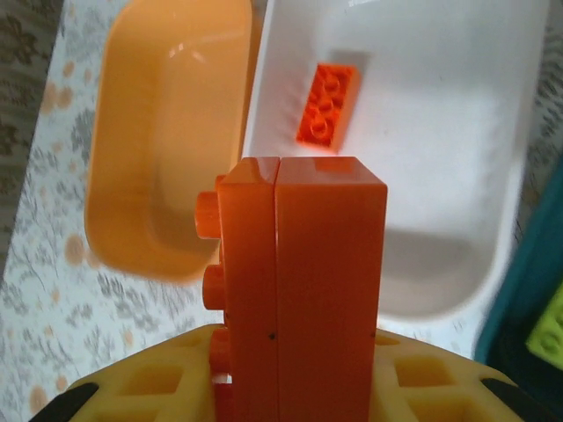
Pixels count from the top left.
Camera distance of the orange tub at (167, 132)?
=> About 359 millimeters.
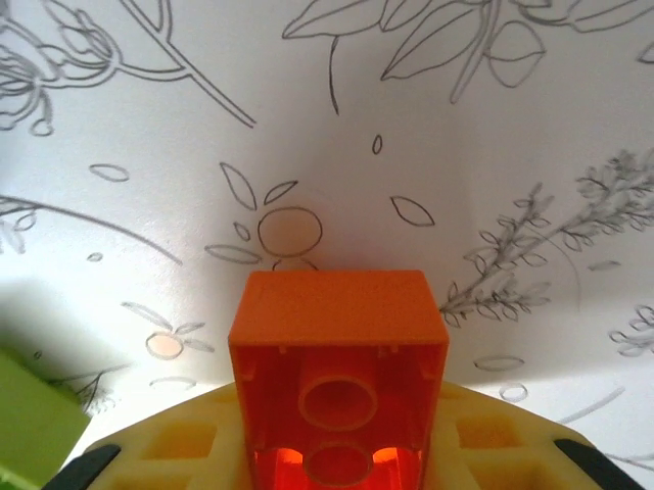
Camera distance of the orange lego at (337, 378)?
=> About 60 millimeters.
